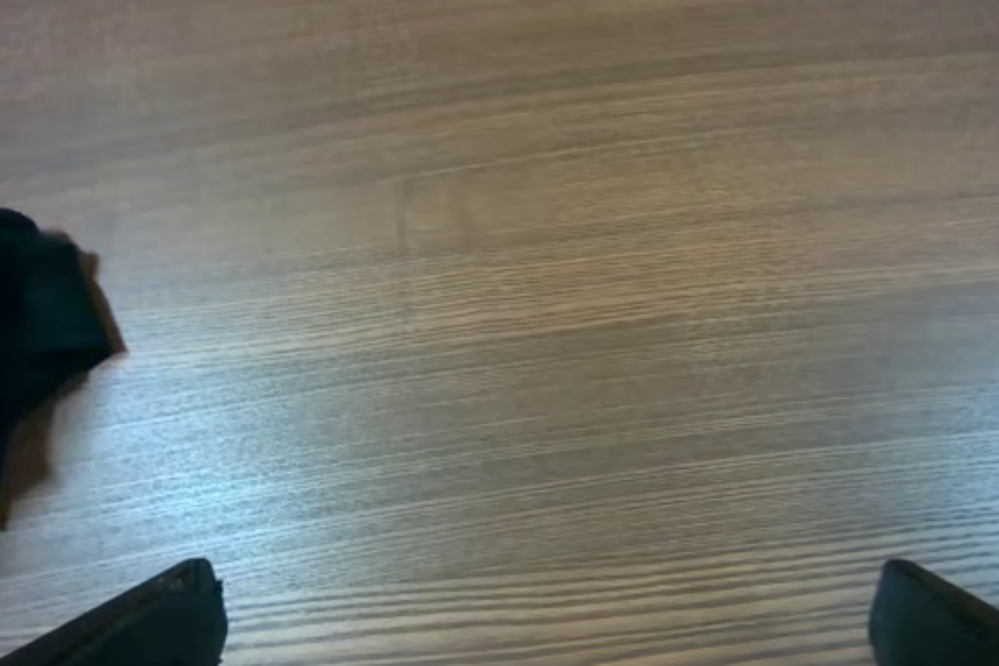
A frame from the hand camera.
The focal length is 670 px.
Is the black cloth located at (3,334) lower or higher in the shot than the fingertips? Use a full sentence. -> The black cloth located at (3,334) is higher in the shot.
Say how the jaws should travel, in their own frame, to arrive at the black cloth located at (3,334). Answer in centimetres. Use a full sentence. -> Move the gripper 26.9 cm left, 6.1 cm down and 22.5 cm forward.
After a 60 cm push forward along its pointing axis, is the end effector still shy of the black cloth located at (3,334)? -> No.
